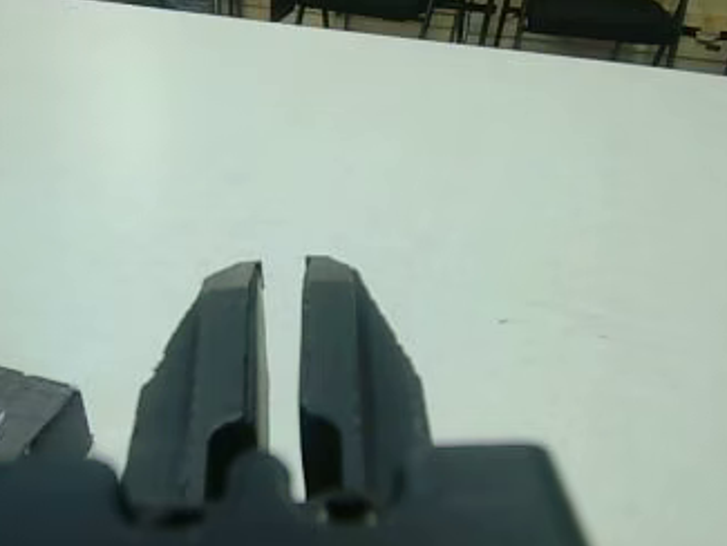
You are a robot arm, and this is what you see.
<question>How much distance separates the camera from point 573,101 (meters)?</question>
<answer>Depth: 0.514 meters.</answer>
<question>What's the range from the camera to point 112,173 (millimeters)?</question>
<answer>The depth is 365 millimeters.</answer>
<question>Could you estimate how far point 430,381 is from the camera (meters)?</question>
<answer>About 0.247 meters.</answer>
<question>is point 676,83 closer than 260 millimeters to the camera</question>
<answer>nope</answer>
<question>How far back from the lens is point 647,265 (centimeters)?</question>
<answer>The depth is 33.1 centimeters.</answer>
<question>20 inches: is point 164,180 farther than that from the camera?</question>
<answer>nope</answer>
